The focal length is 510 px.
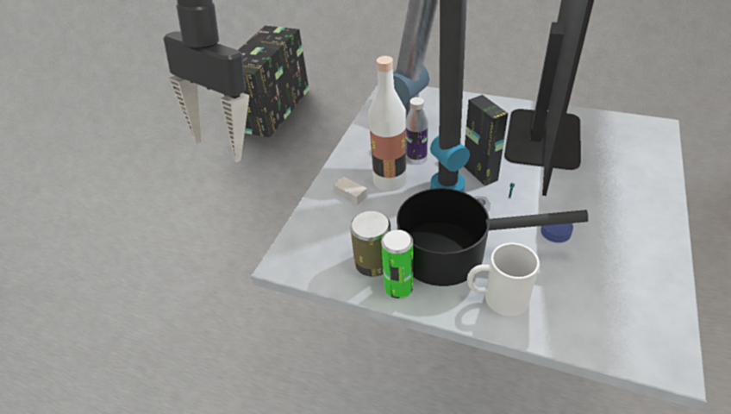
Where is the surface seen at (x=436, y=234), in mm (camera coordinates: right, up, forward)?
(145, -55, 1035)

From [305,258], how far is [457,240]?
1.003 ft

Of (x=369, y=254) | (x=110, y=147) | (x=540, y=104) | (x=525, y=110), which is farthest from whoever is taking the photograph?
(x=110, y=147)

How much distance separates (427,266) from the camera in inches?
35.95

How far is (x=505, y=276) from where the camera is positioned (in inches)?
32.40

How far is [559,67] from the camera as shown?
104.0 cm

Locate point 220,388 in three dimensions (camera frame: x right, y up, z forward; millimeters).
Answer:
(-463, -578, 1622)

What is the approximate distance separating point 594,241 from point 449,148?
1.102ft

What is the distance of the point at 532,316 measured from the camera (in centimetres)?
88.7

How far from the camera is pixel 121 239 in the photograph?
2.13 m

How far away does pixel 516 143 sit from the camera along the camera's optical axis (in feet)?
4.00

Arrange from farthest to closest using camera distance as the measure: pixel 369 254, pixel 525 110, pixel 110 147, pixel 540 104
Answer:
pixel 110 147, pixel 525 110, pixel 540 104, pixel 369 254

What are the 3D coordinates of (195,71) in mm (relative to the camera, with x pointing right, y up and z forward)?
(-235, 187, 701)

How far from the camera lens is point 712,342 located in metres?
1.62

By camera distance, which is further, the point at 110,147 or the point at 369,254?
the point at 110,147

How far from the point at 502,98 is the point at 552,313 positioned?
689mm

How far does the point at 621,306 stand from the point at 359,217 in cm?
48.4

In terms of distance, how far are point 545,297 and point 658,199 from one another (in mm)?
377

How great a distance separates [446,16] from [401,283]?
1.491 ft

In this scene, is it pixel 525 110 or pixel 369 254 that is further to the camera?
pixel 525 110

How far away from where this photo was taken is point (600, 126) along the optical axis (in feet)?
4.14

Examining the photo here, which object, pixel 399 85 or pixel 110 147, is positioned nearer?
pixel 399 85

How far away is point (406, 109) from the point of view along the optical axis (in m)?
1.24
